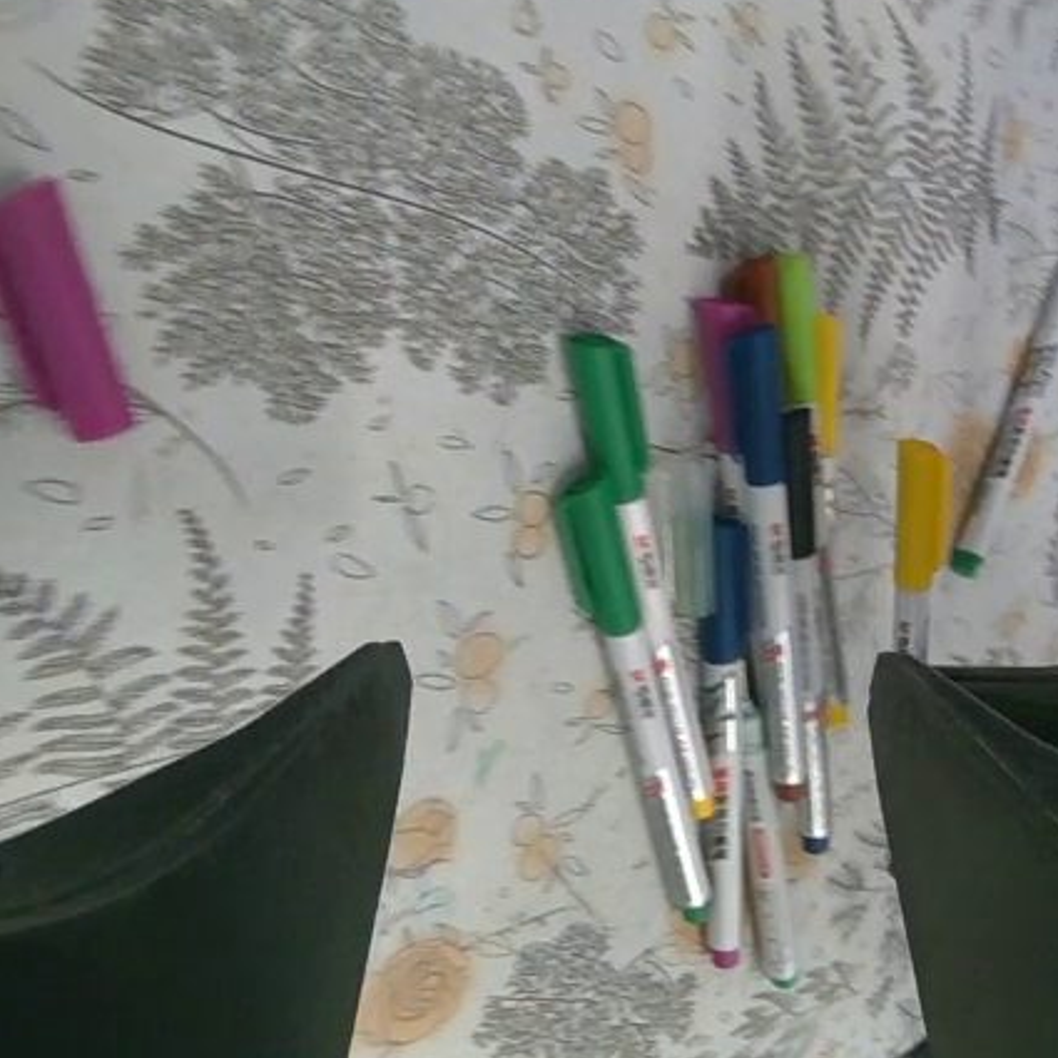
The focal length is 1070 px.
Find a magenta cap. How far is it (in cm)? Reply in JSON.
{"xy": [21, 232], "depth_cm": 16.5}
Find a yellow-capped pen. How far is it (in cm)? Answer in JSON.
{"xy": [922, 464], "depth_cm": 35.3}
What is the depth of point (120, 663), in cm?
19.5
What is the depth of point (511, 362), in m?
0.245
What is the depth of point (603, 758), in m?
0.287
